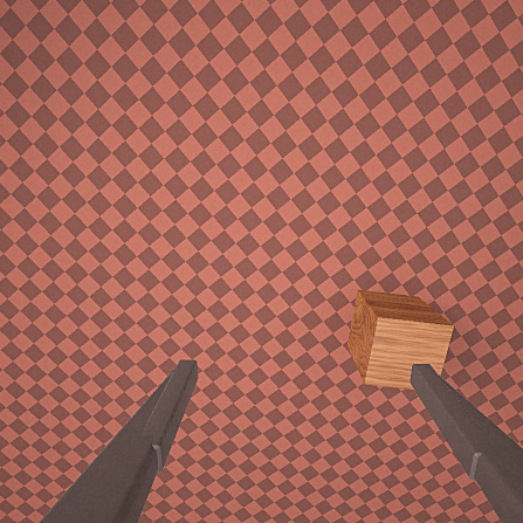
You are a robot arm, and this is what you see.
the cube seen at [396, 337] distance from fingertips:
4.6 inches
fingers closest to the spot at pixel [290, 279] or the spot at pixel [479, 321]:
The spot at pixel [290, 279]
